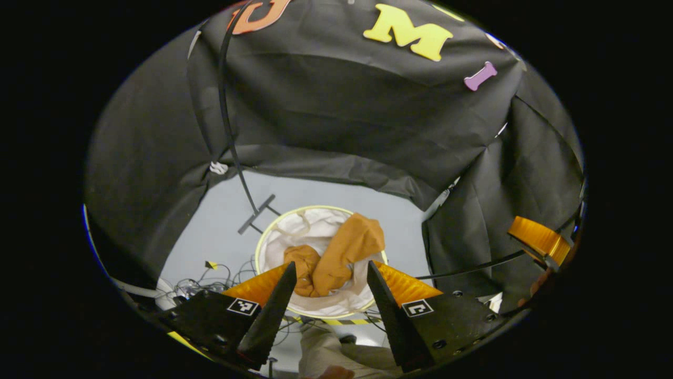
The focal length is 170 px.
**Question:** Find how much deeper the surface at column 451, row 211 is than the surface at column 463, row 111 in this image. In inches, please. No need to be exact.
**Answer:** Around 10 in, I think.

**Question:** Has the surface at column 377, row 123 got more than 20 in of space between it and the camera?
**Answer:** yes

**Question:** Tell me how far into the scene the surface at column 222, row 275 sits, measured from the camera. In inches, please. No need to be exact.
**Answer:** That's 23 in.

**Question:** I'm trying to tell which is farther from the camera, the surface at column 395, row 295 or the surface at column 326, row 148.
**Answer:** I'd go with the surface at column 326, row 148.

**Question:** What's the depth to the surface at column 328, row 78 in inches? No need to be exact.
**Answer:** Close to 19 in.

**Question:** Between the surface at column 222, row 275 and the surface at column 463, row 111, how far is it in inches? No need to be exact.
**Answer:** The distance is about 58 in.

